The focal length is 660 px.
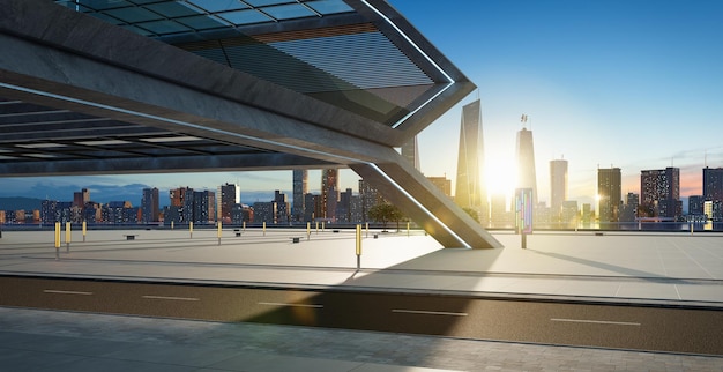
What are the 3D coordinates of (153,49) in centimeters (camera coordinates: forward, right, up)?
(1445, -457, 300)

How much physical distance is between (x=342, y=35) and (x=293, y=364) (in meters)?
19.5

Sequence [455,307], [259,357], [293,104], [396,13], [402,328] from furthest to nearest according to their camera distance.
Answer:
[396,13]
[293,104]
[455,307]
[402,328]
[259,357]

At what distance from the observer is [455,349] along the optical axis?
9.81m

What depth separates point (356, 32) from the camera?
2598 centimetres

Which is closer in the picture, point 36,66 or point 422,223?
point 36,66

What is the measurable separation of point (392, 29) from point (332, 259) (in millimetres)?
10081

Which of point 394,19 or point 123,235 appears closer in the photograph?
point 394,19

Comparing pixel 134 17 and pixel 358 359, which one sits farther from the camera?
pixel 134 17

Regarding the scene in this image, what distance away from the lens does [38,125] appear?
24.1 m

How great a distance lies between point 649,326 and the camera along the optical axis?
12.1 meters

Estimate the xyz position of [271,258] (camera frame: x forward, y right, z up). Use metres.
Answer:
(29.41, -3.99, -3.22)

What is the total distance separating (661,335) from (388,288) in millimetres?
8056

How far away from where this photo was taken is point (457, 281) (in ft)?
64.8

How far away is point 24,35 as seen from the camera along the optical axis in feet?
38.4

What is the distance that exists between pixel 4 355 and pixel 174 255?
22603 millimetres

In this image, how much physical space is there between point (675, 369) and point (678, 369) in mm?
49

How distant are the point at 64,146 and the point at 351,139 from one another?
47.8 feet

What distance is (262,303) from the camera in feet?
49.8

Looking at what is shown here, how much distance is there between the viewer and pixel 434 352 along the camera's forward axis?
957cm

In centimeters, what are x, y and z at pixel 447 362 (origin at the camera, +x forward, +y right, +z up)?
(892, 116, -238)

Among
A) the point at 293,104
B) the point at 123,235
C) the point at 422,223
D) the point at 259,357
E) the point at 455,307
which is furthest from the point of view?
the point at 123,235

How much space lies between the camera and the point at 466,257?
2973 centimetres
